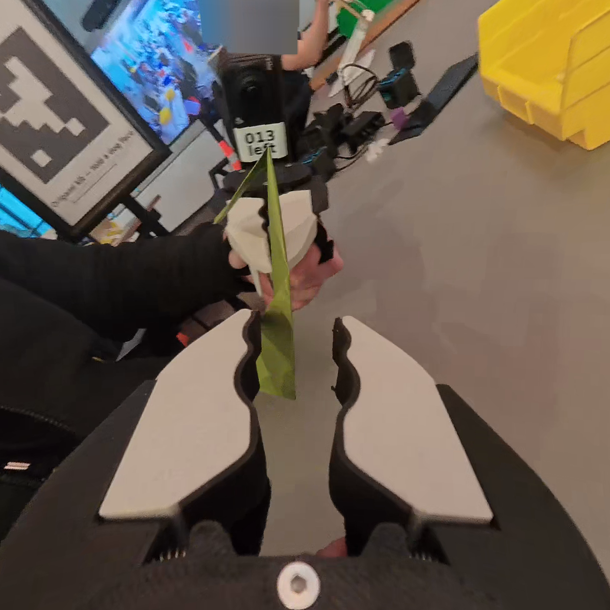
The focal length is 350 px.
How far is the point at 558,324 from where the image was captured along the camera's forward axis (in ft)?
0.778

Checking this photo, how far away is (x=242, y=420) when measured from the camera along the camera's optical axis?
0.077 m

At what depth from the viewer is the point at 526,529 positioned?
57mm

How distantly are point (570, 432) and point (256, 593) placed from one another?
21.3 cm

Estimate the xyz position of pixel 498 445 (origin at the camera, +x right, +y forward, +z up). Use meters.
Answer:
(0.042, 0.073, -0.031)

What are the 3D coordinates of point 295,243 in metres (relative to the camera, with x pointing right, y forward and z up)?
(-0.006, 0.218, 0.035)

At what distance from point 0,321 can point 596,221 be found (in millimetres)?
496

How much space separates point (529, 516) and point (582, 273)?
10.01 inches

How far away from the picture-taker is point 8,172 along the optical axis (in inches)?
22.90

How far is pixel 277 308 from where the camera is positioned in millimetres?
150

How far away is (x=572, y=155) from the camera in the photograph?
347 mm

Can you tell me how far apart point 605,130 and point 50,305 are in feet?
1.787

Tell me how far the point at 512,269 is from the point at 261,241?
0.691 feet

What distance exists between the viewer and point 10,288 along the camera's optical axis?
1.133ft

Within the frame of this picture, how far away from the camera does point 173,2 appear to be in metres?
3.102

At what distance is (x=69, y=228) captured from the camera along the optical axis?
0.632 meters

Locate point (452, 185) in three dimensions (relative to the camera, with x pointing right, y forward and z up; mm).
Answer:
(172, 439, 135)
